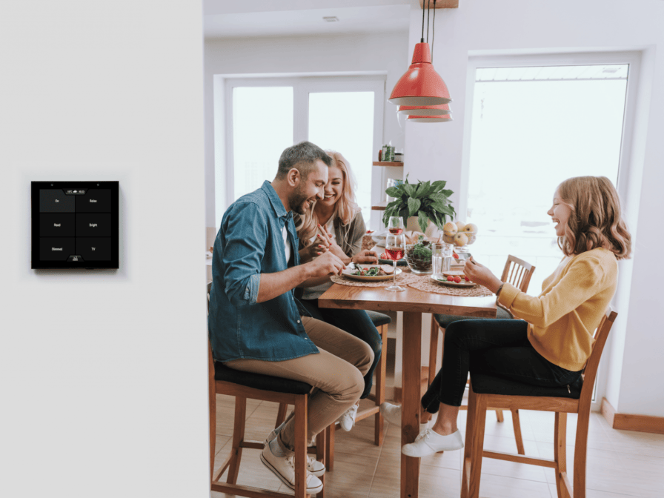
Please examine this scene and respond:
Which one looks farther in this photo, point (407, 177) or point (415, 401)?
point (407, 177)

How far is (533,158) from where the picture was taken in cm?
297

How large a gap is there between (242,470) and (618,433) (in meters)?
2.07

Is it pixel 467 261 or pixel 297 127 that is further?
pixel 297 127

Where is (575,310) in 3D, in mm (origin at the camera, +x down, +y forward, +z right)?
(216, 1620, 849)

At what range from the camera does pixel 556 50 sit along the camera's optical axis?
2623mm

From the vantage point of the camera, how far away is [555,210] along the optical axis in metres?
1.78

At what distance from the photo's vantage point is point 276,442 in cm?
170

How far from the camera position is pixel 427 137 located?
280 centimetres

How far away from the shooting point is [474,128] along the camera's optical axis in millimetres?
3007

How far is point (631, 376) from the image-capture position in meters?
2.63

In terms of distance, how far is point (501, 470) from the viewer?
2181 mm

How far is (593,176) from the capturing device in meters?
1.73

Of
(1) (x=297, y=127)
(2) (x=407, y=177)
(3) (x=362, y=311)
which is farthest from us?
(1) (x=297, y=127)

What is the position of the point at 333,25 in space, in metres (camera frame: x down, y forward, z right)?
(-1.66, 3.44, 0.01)

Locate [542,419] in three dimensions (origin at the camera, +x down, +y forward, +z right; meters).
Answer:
(0.99, 2.68, 1.21)

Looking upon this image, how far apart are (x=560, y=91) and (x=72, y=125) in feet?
9.90

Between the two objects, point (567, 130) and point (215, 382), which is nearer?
point (215, 382)

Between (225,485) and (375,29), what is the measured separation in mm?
3234

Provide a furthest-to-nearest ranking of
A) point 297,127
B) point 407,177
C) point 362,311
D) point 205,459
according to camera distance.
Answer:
point 297,127 > point 407,177 > point 362,311 > point 205,459

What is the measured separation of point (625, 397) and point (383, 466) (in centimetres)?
152

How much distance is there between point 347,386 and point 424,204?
4.14 ft

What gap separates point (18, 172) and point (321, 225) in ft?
6.80
